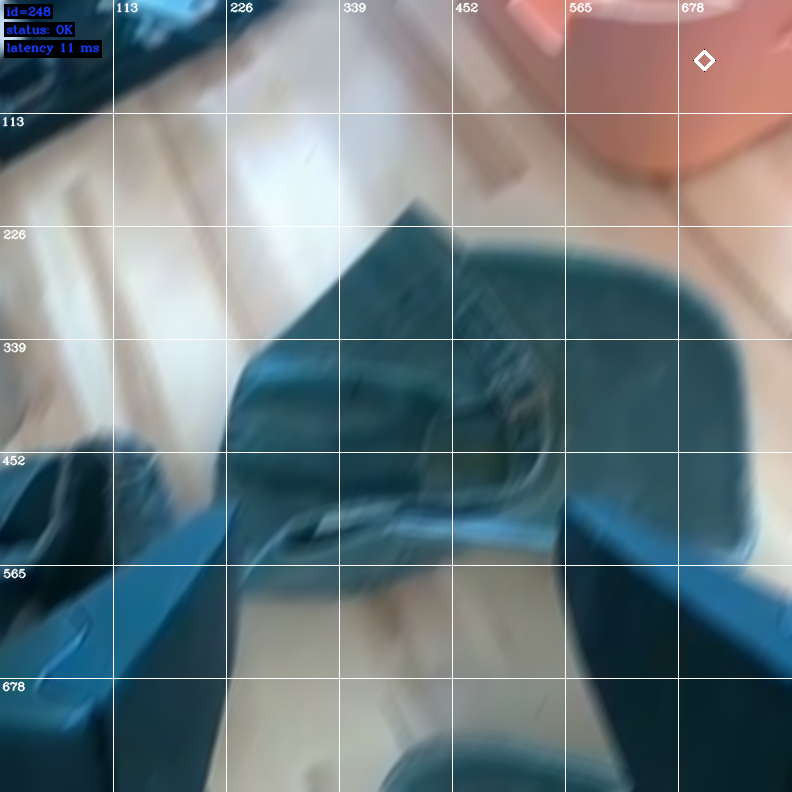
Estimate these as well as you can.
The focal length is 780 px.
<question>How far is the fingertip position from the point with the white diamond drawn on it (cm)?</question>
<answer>26.8 centimeters</answer>
